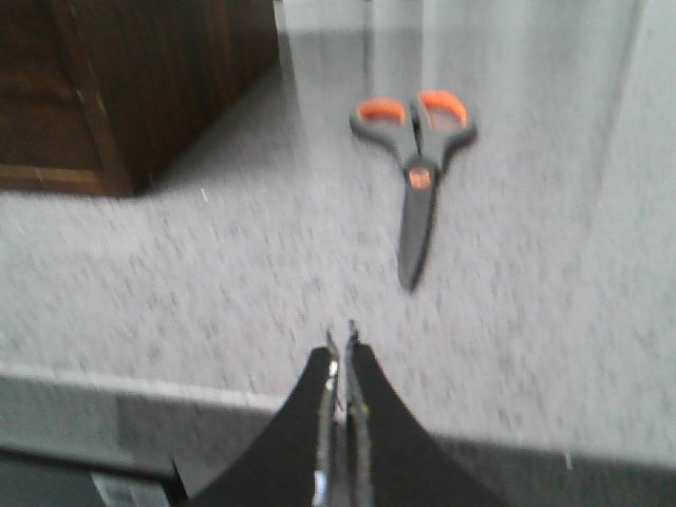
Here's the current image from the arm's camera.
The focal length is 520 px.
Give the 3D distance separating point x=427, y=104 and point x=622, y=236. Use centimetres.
Approximately 17.8 cm

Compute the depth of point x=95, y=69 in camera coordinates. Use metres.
Approximately 0.250 m

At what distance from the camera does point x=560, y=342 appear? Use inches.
Approximately 7.4 in

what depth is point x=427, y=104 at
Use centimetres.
Approximately 37.2 cm

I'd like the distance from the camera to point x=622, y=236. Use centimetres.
Approximately 23.9 cm

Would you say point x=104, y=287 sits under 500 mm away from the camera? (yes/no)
Yes

